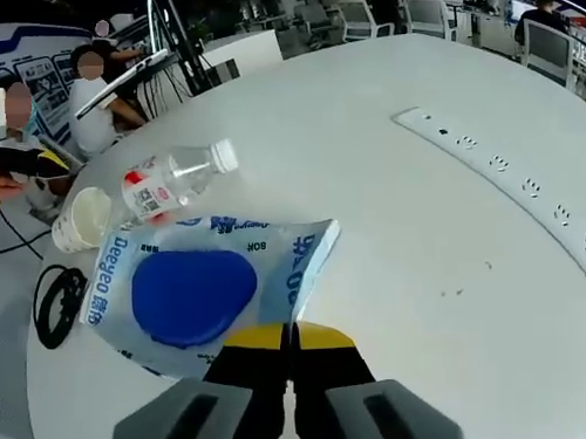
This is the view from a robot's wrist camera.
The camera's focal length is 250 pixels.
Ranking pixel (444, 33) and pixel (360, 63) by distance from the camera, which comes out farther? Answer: Pixel (444, 33).
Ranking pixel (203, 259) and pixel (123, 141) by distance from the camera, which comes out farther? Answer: Pixel (123, 141).
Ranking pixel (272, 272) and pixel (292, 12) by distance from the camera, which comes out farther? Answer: Pixel (292, 12).
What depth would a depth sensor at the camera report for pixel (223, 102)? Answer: 43.3 centimetres.
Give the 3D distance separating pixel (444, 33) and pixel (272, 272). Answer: 278.3 centimetres.
